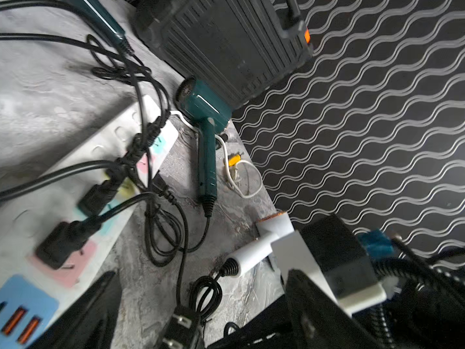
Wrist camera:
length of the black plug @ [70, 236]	39 millimeters
